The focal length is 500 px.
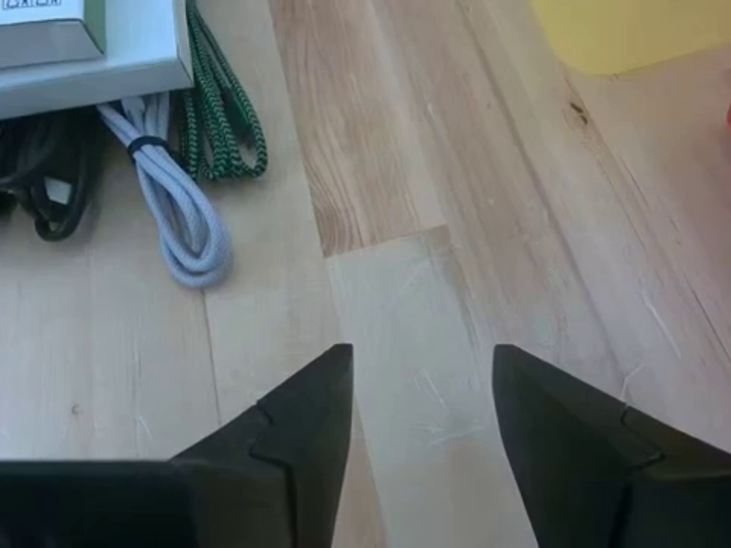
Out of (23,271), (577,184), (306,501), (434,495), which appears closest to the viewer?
(306,501)

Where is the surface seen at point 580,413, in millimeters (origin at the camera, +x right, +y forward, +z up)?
(32, 71, -20)

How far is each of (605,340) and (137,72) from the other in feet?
0.572

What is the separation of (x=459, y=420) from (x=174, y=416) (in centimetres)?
9.1

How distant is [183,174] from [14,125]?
66 mm

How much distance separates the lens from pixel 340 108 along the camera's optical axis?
0.638 feet

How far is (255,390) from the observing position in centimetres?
16.0

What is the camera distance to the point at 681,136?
6.60 inches

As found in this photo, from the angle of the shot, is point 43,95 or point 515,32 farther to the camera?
point 515,32

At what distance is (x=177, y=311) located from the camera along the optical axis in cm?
17.4

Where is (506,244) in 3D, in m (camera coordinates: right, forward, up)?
(0.047, 0.164, 0.010)

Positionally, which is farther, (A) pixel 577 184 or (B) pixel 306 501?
(A) pixel 577 184

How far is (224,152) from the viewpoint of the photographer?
0.182 metres

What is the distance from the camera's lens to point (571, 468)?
71 mm

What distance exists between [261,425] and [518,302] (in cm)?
10.9

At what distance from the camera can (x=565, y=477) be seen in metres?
0.073

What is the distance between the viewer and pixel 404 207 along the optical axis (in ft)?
0.573

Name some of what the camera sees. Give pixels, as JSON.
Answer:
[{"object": "grey cable", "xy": [178, 198]}]
